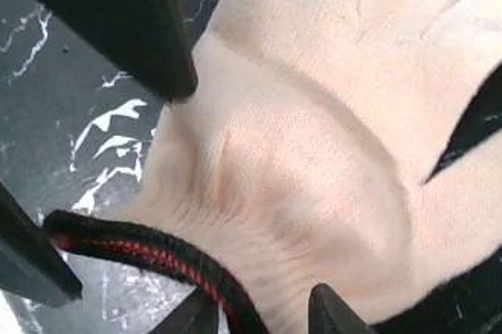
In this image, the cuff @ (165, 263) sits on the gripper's left.
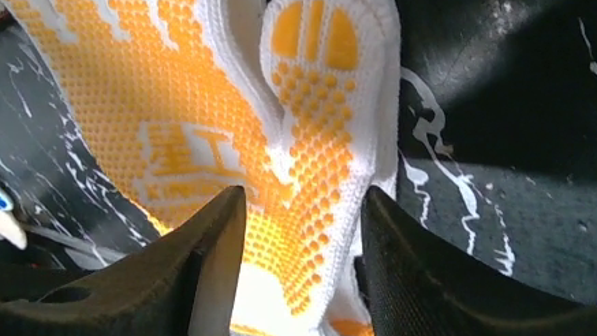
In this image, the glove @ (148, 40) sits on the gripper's left.
